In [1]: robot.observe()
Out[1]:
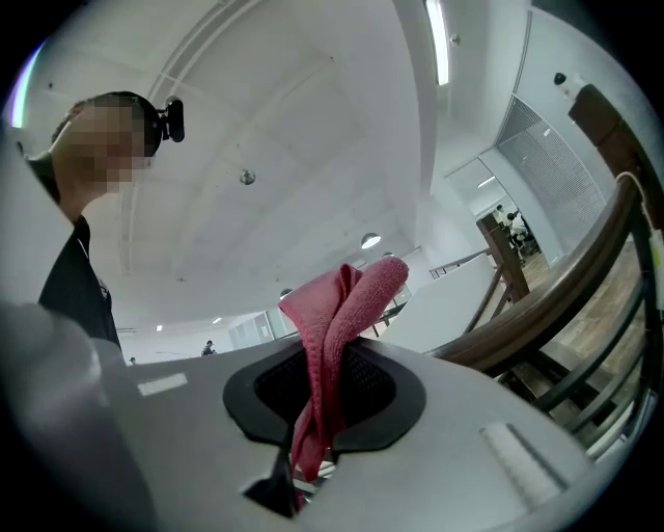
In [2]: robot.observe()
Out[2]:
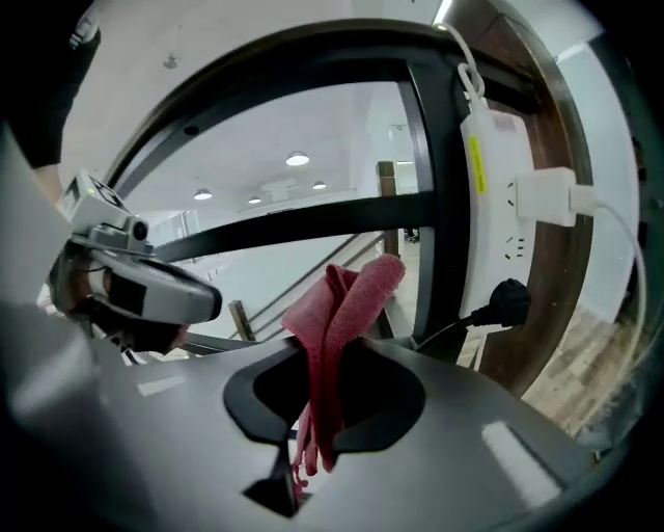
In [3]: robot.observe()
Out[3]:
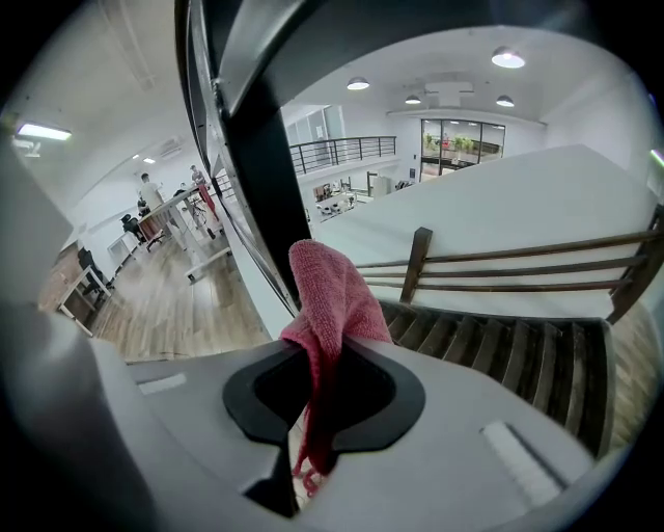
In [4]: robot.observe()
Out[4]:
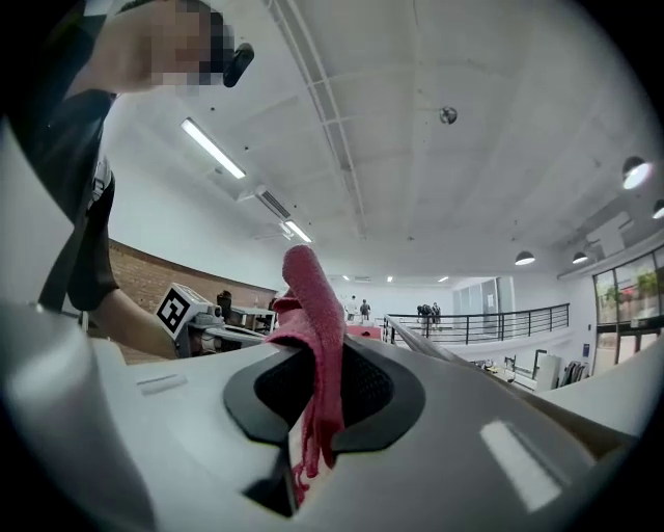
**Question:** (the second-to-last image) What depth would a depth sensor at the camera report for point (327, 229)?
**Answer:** 9.4 feet

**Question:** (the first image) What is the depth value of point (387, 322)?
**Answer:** 22.3 feet

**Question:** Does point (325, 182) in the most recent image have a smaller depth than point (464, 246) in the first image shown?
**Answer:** nope

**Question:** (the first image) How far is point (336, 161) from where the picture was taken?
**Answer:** 8.7 feet

